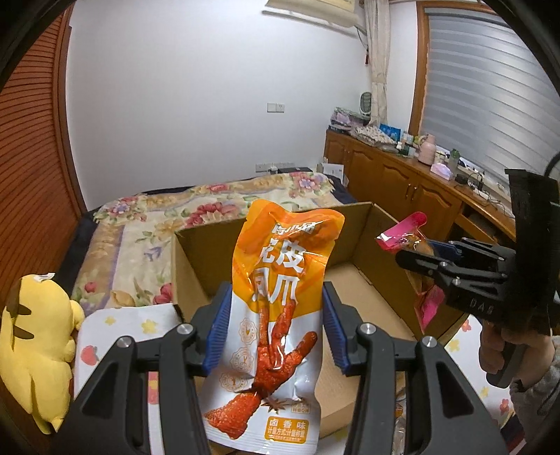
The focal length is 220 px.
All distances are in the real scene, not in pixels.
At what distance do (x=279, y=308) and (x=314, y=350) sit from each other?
0.029 metres

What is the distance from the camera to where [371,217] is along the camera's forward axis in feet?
1.095

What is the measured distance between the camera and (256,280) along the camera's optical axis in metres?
0.112

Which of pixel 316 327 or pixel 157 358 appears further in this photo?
pixel 316 327

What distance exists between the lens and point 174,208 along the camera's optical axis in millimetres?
1006

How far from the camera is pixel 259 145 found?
1.923 m

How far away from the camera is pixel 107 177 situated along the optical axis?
1466mm

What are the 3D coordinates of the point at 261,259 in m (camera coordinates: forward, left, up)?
(0.118, 0.009, -0.015)

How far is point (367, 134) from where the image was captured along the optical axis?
5.296 feet

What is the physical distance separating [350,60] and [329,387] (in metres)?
2.532

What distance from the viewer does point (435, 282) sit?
0.132 meters

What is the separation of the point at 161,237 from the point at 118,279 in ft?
0.977

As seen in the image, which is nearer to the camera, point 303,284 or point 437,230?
point 303,284

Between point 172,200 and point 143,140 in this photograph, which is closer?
point 172,200

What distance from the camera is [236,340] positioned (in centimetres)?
9.2

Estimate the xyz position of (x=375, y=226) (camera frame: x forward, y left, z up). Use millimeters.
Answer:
(330, -159, 9)

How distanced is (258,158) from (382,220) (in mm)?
1859
